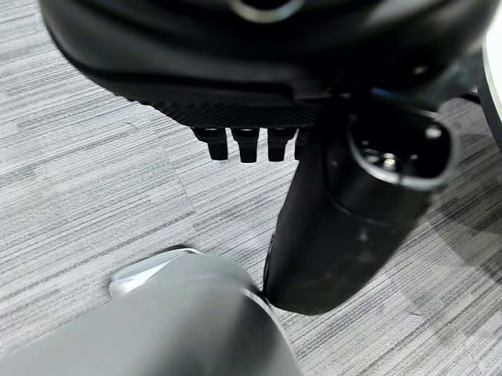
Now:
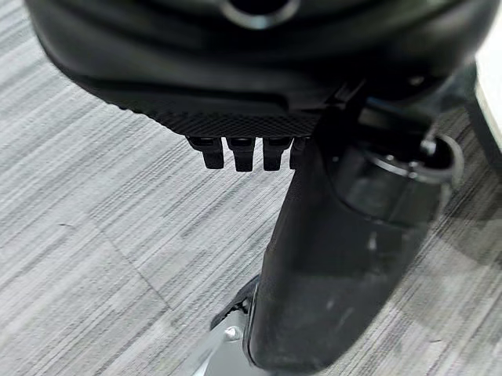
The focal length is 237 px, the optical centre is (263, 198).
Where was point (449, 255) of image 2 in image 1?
[440, 247]
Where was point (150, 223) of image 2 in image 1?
[199, 144]
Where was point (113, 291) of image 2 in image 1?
[153, 185]
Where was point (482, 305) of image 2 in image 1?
[463, 299]
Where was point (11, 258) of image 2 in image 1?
[79, 135]
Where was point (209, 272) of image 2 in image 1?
[235, 196]
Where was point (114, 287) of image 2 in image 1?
[156, 183]
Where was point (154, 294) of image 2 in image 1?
[185, 198]
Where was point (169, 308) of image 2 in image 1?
[195, 213]
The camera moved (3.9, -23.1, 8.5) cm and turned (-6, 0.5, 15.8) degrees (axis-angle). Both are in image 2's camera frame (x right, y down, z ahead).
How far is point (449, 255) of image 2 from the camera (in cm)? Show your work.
In image 1: (440, 247)
Lens distortion: small
Corrected for the turn = (440, 247) rotated by (6, -0.5, -15.8) degrees = (439, 173)
Shift in y = 173 - 255 = -82 px
Pixels from centre = 173 - 198 = -25 px
Depth = (focal length * move down - pixels from centre * move ahead) / shift = (237 * (-23.1) - (-25) * 8.5) / (-82) = (-5474.7 - (-212.5)) / (-82) = -5262.2 / (-82) = 64.2 cm
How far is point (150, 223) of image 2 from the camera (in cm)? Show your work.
In image 1: (199, 144)
Lens distortion: small
Corrected for the turn = (199, 144) rotated by (6, -0.5, -15.8) degrees = (179, 138)
Shift in y = 138 - 223 = -85 px
Pixels from centre = 138 - 198 = -60 px
Depth = (focal length * move down - pixels from centre * move ahead) / shift = (237 * (-23.1) - (-60) * 8.5) / (-85) = (-5474.7 - (-510)) / (-85) = -4964.7 / (-85) = 58.4 cm
